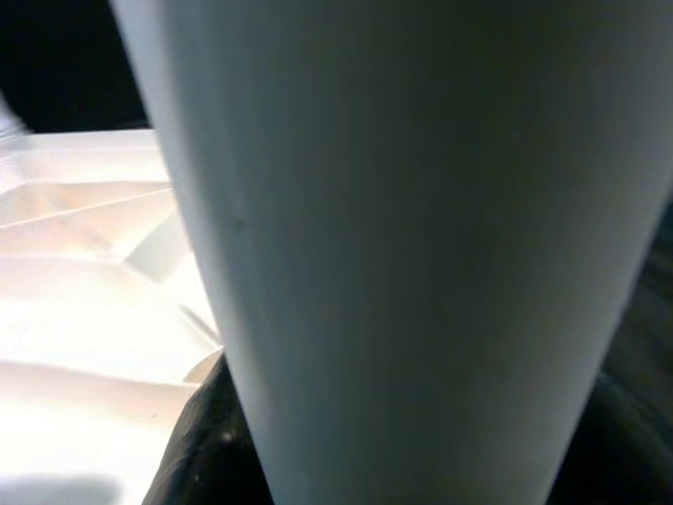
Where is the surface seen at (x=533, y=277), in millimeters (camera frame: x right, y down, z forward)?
(28, 4, 60)

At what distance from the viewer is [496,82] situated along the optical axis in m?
0.04

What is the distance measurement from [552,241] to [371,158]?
0.106 feet

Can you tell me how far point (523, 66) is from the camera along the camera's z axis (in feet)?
0.15

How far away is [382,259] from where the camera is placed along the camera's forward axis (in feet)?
0.16

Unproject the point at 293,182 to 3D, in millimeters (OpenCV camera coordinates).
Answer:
(-5, -7, 48)

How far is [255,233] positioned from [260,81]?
0.02 meters

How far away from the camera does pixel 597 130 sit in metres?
0.06

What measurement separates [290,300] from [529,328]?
35 millimetres

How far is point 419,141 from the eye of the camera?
0.04 meters

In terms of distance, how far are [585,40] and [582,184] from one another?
0.02 meters

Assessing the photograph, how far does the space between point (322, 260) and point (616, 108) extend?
0.04m

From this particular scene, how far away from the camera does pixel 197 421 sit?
0.06 metres

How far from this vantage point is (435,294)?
0.171 feet

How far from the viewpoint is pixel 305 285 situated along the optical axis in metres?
0.05

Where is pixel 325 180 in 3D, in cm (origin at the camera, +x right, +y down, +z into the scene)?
(-0.1, -0.7, 4.7)

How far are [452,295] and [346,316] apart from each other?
0.01 metres

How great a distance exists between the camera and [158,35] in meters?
0.05
